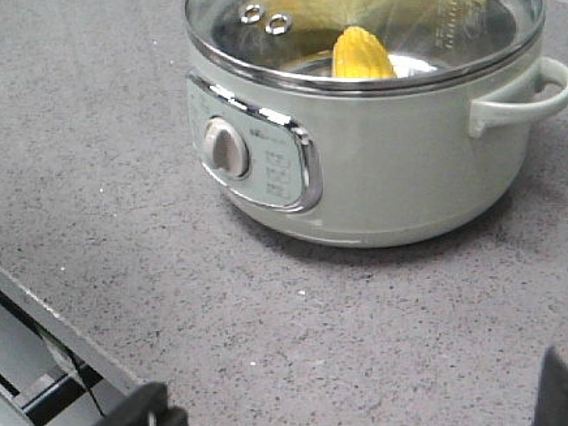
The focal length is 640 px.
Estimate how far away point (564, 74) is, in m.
0.39
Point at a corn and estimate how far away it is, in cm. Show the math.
Pixel: (361, 57)
Endpoints: (332, 52), (386, 52)
Span in pixels = 386 - 332 = 54 px
Physical span: about 4.2 cm
Depth = focal length * physical span / span in pixels = 640 * 4.2 / 54 = 49.8 cm
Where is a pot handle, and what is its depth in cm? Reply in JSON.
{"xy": [485, 112], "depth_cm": 36.7}
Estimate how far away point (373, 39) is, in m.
0.50
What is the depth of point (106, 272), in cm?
44.5
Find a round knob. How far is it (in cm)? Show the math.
Pixel: (224, 151)
Endpoints: (205, 138), (248, 156)
Span in pixels = sqrt((248 - 205)^2 + (156 - 138)^2) = 47 px
Physical span: about 2.9 cm
Depth = focal length * physical span / span in pixels = 640 * 2.9 / 47 = 39.5 cm
